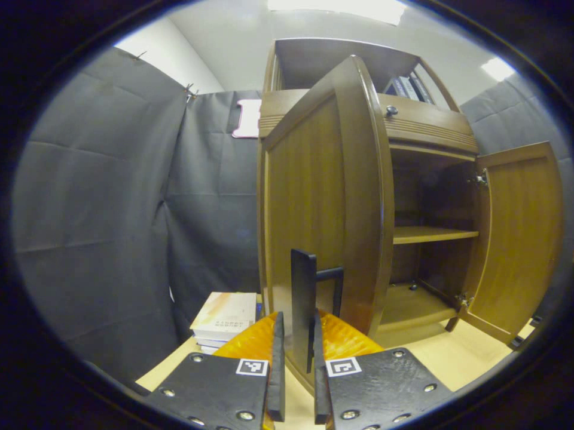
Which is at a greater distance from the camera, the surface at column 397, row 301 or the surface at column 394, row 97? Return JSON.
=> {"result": "surface at column 397, row 301"}
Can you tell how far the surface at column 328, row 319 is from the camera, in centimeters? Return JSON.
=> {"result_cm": 11.2}
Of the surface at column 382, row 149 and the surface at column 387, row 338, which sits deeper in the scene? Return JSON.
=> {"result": "surface at column 387, row 338"}
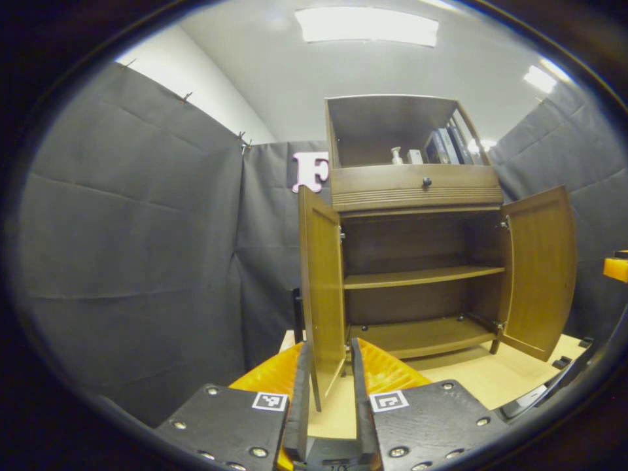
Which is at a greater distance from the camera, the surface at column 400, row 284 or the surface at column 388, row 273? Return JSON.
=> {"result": "surface at column 388, row 273"}
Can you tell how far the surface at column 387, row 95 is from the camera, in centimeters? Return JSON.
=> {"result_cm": 66.7}
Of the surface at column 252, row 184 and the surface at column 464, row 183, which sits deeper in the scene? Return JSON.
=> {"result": "surface at column 252, row 184"}
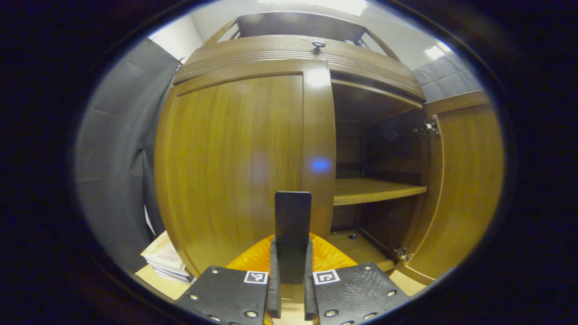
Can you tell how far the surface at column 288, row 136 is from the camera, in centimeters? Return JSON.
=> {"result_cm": 16.7}
